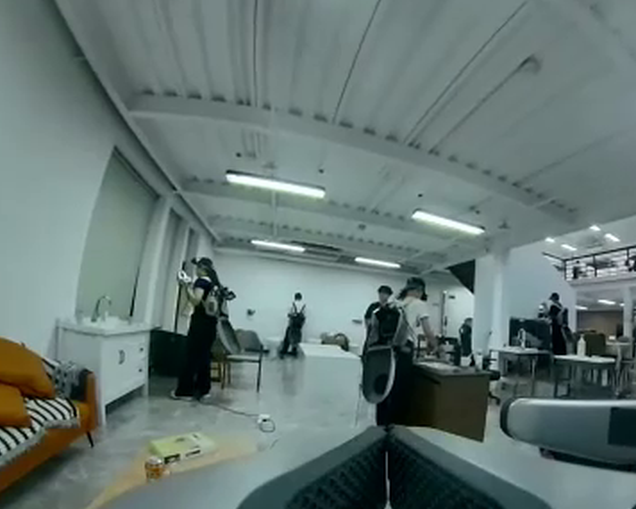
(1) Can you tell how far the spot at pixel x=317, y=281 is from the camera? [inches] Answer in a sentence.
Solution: The spot at pixel x=317, y=281 appears at a camera distance of 217in.
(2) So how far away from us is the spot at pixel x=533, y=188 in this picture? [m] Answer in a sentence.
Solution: The estimated depth of the spot at pixel x=533, y=188 from the camera is 2.84m.
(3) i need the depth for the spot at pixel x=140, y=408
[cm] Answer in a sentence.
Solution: From the viewpoint of this photo, the spot at pixel x=140, y=408 is 240cm away.
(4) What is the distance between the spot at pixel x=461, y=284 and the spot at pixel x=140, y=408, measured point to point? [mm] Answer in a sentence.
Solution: A straight line from the spot at pixel x=461, y=284 to the spot at pixel x=140, y=408 would be 5076mm long.
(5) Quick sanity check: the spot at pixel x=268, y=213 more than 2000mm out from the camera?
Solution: yep
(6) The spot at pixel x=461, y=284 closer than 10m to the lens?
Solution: yep
